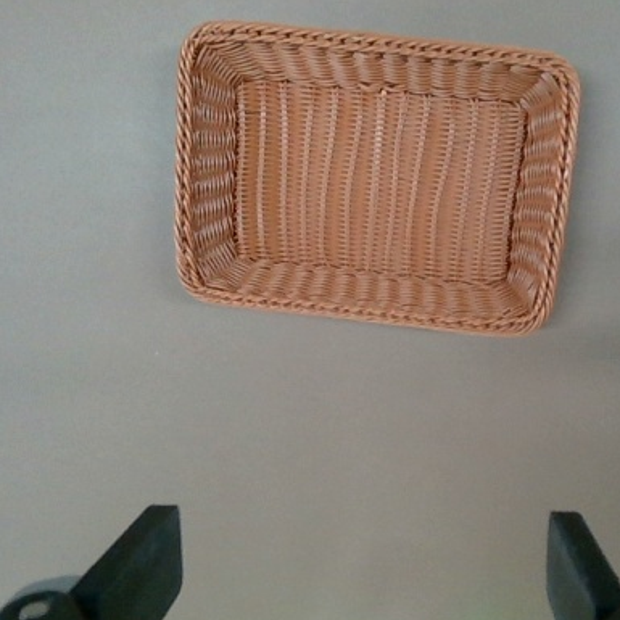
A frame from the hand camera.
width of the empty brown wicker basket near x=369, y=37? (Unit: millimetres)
I'd estimate 245 millimetres.
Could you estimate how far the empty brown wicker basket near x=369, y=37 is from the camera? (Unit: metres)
Approximately 0.516 metres.
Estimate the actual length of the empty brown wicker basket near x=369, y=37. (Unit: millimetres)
343 millimetres.
